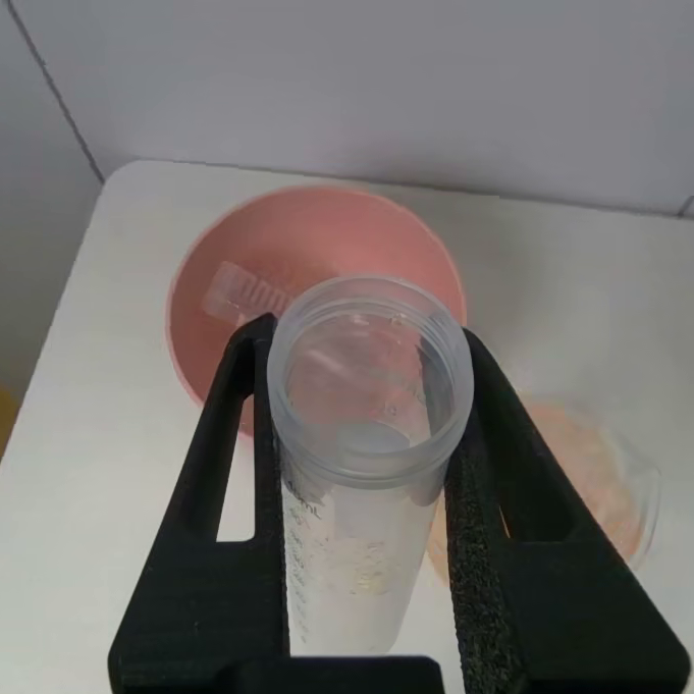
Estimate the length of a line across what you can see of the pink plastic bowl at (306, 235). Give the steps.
True size ≈ 14.4 cm
Edges: (167, 319), (436, 236)
Size in pixels = √((436 − 167)² + (319 − 236)²) = 282 px
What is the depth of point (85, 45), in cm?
36.9
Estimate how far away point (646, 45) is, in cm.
31.4
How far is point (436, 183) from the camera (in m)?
0.43
